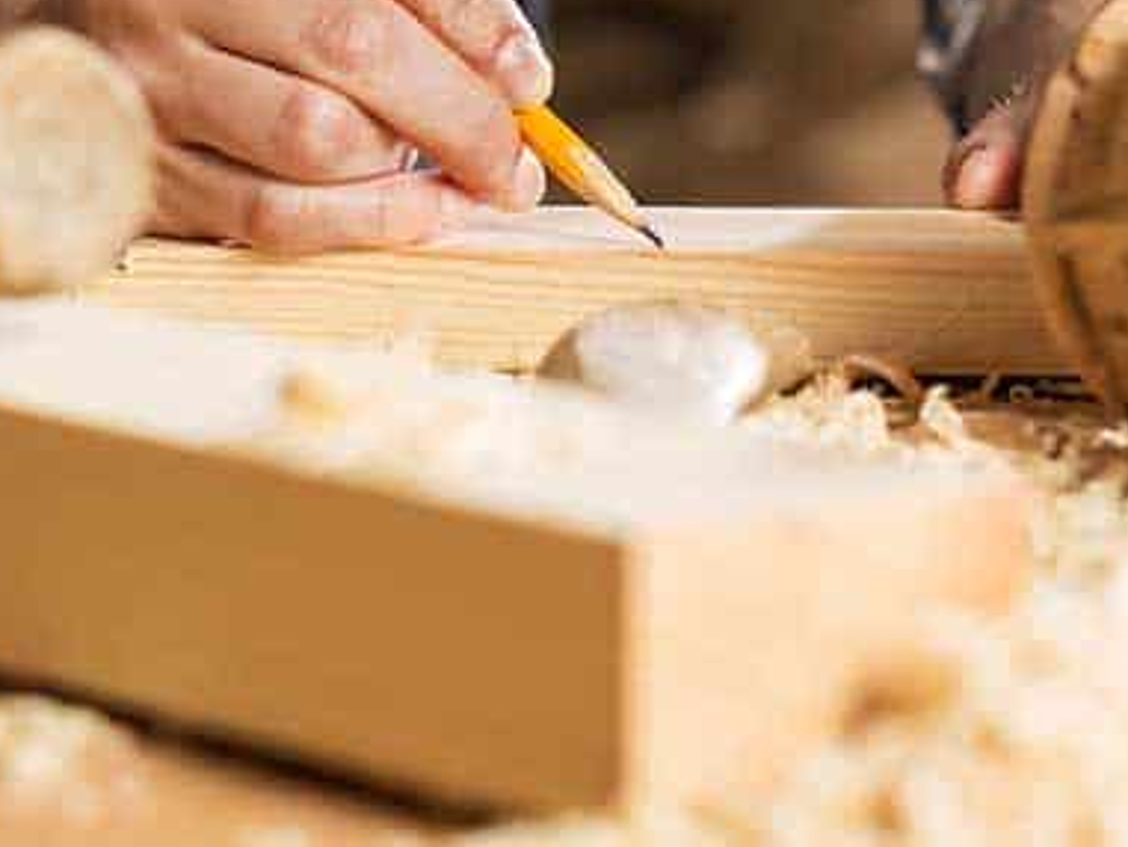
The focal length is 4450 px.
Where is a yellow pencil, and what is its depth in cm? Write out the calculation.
Pixel: (584, 170)
Endpoints: (516, 114), (664, 244)
Span in pixels = √((664 − 516)² + (244 − 114)²) = 197 px
Real span ≈ 5.0 cm
Depth = focal length × real span / span in pixels = 4450 × 5.0 / 197 = 112.9 cm
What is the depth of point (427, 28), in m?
1.12
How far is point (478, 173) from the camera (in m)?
1.13
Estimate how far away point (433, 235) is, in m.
1.12
